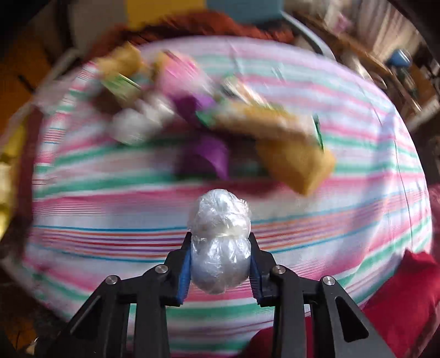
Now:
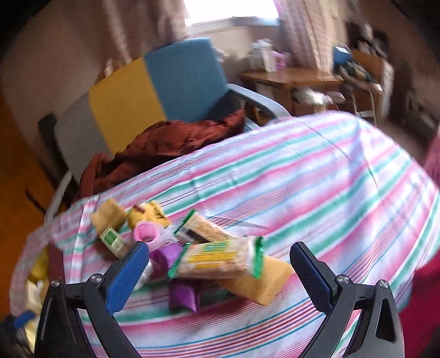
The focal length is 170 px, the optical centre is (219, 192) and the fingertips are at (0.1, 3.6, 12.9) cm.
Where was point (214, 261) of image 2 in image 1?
[272, 115]
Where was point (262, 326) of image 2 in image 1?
[287, 224]
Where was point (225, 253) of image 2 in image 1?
[284, 113]
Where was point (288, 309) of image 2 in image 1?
[317, 214]
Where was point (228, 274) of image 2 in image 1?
[285, 135]
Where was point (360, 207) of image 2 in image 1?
[384, 162]
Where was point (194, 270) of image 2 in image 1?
[241, 120]
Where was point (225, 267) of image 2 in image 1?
[285, 125]
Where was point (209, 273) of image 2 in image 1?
[260, 129]
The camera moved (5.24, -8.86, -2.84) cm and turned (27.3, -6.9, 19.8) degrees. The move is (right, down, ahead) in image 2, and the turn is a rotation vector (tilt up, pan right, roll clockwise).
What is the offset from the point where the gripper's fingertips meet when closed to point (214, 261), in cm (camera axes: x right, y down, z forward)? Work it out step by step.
Same point in image 1: (272, 115)
Lens distortion: too large to triangulate
Estimated depth ≈ 17.2 cm
Right of the camera ≈ -0.5 cm
Down from the camera ≈ 7.4 cm
Offset = (right, down, depth) − fingertips = (-0.5, 7.4, 17.2) − (0.1, 3.6, 12.9) = (-0.6, 3.8, 4.3) cm
Between the fingers? no
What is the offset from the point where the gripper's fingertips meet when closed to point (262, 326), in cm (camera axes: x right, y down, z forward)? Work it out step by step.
Same point in image 1: (287, 224)
Lens distortion: too large to triangulate
Estimated depth ≈ 14.9 cm
Right of the camera ≈ 5.1 cm
Down from the camera ≈ 15.6 cm
Offset = (right, down, depth) − fingertips = (5.1, 15.6, 14.9) − (0.1, 3.6, 12.9) = (5.0, 12.0, 2.0) cm
Between the fingers? no
